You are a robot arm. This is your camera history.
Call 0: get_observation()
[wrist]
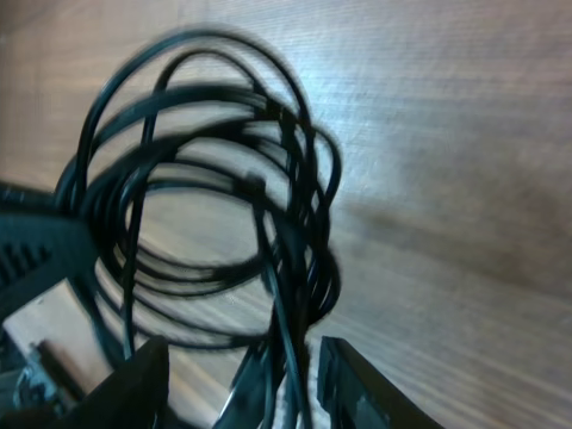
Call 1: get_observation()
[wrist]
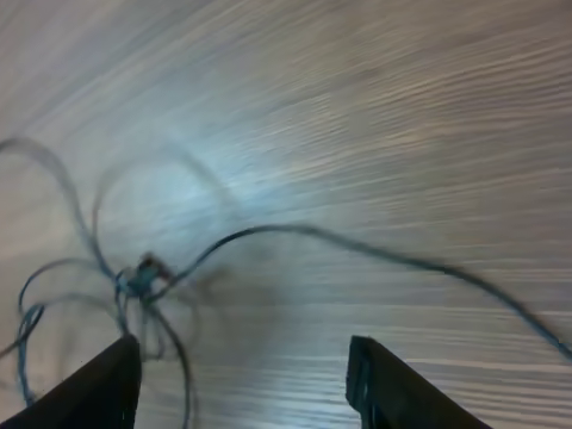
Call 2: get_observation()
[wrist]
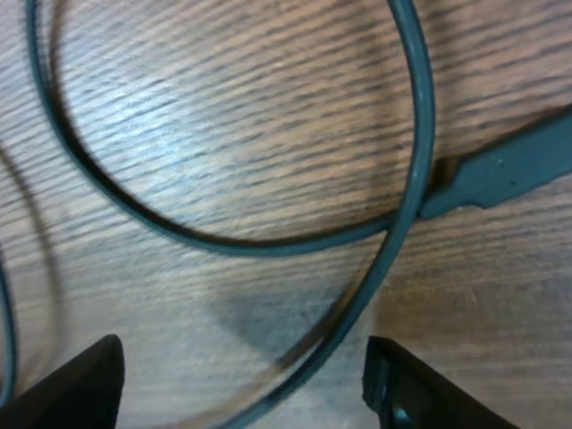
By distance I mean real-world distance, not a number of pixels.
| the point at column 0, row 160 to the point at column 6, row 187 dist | 0.9 centimetres |
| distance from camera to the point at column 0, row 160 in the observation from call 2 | 11.9 centimetres |
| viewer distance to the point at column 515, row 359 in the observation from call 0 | 17.8 centimetres |
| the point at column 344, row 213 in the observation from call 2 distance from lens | 9.9 centimetres |
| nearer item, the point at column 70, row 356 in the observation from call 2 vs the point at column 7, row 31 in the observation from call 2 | The point at column 7, row 31 in the observation from call 2 |
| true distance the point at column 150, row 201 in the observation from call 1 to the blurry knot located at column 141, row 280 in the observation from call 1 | 7.3 centimetres |
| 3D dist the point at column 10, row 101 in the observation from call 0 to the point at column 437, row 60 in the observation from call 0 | 72.3 centimetres |
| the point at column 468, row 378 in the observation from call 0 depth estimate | 18.9 centimetres |
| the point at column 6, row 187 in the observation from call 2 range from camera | 12.2 centimetres |
